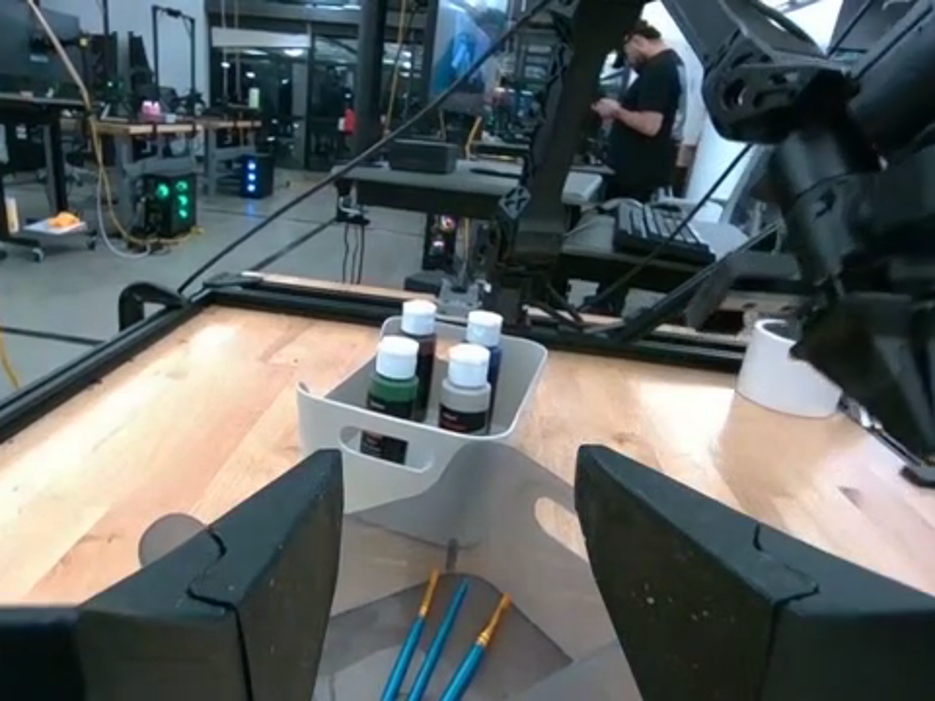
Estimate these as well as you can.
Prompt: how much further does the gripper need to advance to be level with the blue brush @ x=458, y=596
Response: The along-axis distance from the fingertips to the blue brush @ x=458, y=596 works out to 7.2 in.

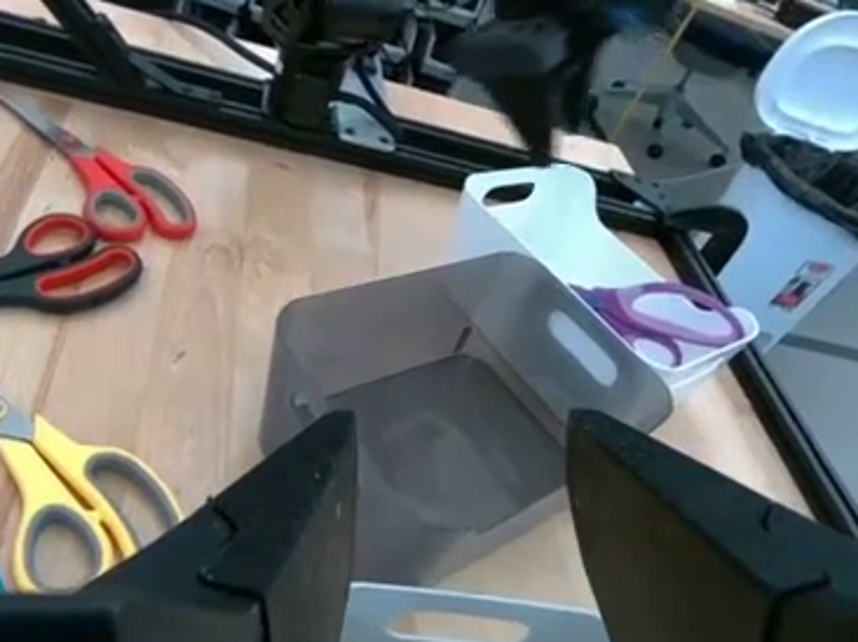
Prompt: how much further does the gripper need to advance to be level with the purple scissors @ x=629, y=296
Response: The along-axis distance from the fingertips to the purple scissors @ x=629, y=296 works out to 15.6 in.

